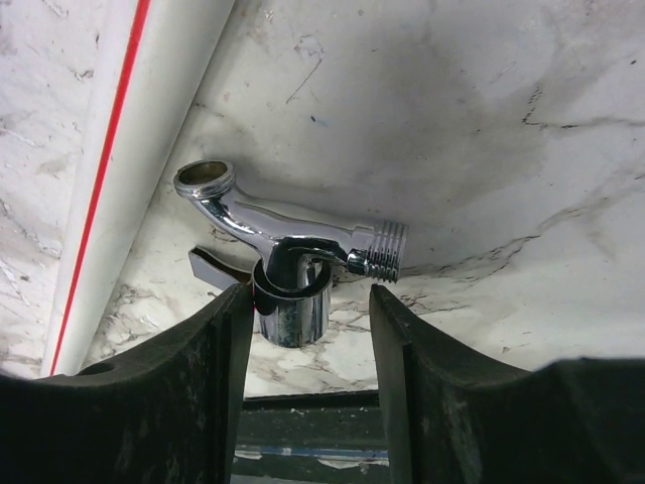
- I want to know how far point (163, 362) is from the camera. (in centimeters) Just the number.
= 7.8
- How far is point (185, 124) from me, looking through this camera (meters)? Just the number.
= 0.130
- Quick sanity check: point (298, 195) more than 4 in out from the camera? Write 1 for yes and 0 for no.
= 1
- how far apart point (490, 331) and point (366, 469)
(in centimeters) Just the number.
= 20.1
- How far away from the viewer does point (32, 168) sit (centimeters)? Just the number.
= 16.7
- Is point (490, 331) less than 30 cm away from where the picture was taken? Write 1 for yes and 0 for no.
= 1
